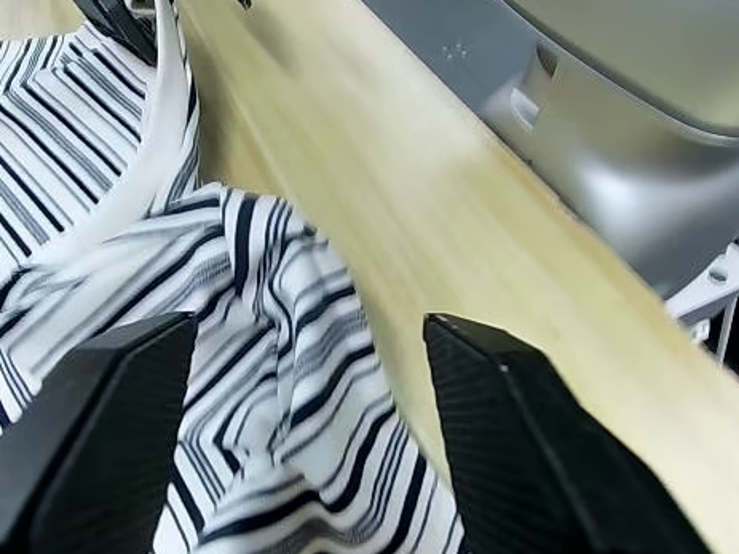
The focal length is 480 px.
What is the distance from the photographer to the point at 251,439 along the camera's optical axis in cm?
14.4

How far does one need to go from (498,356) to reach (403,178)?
15.5cm

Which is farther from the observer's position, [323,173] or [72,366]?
[323,173]

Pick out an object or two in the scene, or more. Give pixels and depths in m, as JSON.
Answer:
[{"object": "bunched cloth", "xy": [288, 308], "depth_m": 0.162}]

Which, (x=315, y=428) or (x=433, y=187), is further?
(x=433, y=187)

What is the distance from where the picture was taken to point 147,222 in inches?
7.03

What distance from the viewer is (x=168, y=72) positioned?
0.210 m

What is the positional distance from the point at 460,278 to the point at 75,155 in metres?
0.188

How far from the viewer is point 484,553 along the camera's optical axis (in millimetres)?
74

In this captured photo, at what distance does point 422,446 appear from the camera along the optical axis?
147 mm

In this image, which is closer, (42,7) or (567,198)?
(567,198)

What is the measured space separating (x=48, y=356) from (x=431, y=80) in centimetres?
21.8

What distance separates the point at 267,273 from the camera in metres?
0.170

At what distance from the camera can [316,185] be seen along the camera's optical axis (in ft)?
0.711

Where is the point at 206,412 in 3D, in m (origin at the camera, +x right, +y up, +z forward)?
(-0.052, -0.044, 0.149)

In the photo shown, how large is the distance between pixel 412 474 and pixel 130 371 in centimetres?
9.9

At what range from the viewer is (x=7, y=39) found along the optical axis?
0.989 feet

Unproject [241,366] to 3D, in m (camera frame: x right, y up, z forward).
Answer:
(-0.043, -0.030, 0.157)
